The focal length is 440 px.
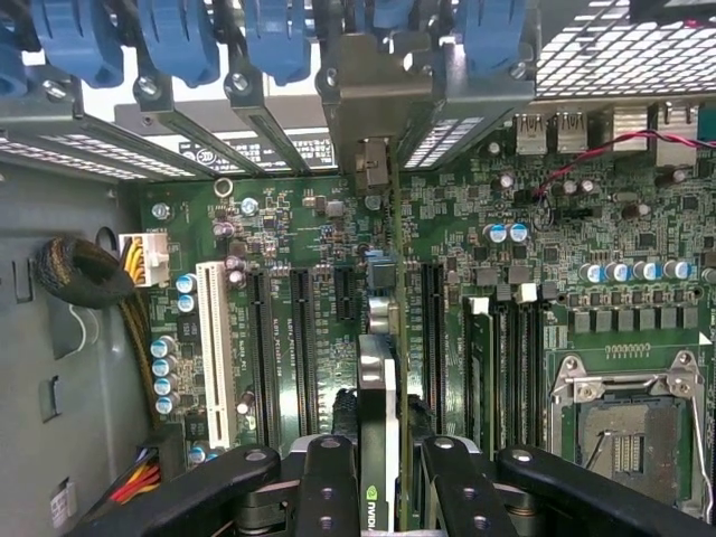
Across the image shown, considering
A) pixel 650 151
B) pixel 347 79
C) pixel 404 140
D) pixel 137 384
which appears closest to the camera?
pixel 347 79

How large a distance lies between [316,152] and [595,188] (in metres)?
0.134

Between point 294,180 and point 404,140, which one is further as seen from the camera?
point 294,180

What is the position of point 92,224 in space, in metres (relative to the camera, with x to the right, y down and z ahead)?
(-0.109, -0.020, 0.181)

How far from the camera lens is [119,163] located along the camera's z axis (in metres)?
0.156

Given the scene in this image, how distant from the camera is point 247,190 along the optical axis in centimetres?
20.6

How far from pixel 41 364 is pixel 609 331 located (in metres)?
0.239

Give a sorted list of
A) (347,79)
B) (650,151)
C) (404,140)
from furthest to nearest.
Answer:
1. (650,151)
2. (404,140)
3. (347,79)

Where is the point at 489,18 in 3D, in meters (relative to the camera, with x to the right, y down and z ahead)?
(0.025, -0.048, 0.082)

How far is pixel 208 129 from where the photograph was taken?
120 millimetres

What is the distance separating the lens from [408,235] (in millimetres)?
208

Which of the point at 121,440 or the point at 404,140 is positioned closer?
the point at 404,140

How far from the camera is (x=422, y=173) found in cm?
20.6

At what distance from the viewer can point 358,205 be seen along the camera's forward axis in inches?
8.16

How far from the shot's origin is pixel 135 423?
20.6 cm

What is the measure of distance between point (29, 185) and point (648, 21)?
17.8 centimetres

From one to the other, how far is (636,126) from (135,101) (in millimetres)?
183

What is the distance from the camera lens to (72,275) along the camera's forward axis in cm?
14.7

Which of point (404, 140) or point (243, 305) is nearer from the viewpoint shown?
point (404, 140)

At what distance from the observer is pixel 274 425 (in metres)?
0.214

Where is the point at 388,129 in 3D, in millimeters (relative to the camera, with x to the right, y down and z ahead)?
(9, -40, 122)

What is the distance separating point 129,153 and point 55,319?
0.067 meters

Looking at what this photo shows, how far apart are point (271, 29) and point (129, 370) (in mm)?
176
